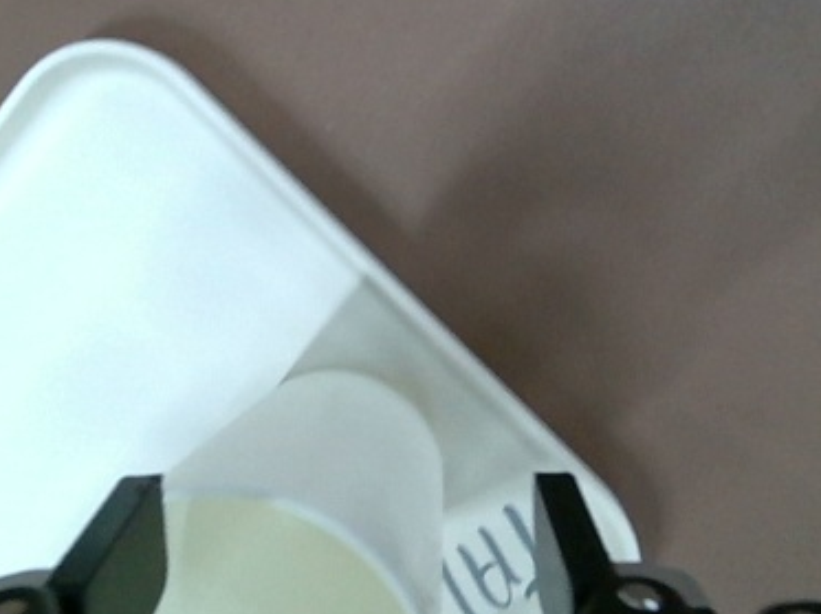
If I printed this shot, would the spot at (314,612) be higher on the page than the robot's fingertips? No.
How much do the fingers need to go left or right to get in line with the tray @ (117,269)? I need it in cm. It's 7.0 cm left.
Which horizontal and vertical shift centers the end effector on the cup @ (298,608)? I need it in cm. Adjust 0.8 cm left and 1.0 cm down.
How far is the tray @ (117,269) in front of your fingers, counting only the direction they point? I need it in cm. The tray @ (117,269) is 8.4 cm ahead.
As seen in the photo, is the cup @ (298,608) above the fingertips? No.
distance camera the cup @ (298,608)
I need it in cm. 14.8 cm or so.
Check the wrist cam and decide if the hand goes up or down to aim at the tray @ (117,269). Up.
